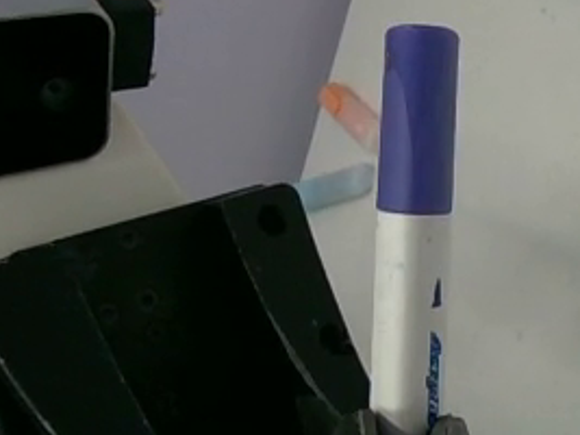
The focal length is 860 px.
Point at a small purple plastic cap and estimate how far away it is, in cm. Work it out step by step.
Position in the image: (422, 53)
Endpoints: (414, 214), (422, 27)
Apparent size = √((422 - 414)² + (214 - 27)²) = 187 px
Real size ≈ 2.9 cm
Distance = focal length · real size / apparent size = 860 · 2.9 / 187 = 13.3 cm
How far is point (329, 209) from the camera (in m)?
0.693
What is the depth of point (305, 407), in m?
0.185
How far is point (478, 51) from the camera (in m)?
0.545
